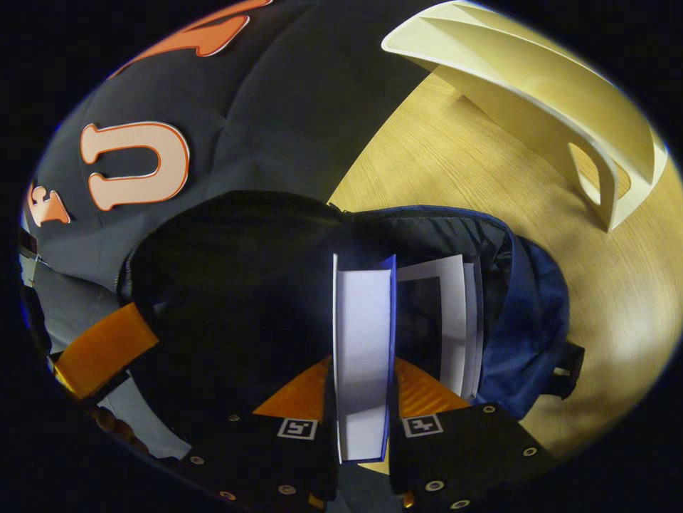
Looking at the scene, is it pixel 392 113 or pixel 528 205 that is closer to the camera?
pixel 528 205

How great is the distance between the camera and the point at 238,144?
39.7cm

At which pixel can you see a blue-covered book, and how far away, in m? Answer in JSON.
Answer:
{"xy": [361, 349], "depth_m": 0.114}

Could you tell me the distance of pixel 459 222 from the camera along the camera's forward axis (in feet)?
0.665

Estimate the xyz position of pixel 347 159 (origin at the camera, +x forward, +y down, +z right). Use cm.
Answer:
(53.4, -28.0, 1.3)

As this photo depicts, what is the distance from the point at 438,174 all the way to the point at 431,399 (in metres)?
0.324

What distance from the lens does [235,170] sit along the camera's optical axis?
18.37 inches

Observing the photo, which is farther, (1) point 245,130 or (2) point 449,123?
(1) point 245,130

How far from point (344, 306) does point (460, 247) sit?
0.158 metres

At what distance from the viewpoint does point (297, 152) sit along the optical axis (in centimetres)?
46.7

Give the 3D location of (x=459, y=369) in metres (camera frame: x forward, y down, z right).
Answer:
(0.159, 0.113, 0.103)

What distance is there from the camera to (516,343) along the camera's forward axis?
14.1 centimetres

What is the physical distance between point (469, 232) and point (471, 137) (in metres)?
0.180

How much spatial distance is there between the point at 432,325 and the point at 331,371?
118mm

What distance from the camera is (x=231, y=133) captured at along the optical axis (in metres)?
0.363

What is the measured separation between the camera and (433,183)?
1.009ft

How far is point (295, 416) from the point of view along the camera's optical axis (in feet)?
0.241

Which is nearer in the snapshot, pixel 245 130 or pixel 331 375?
pixel 331 375
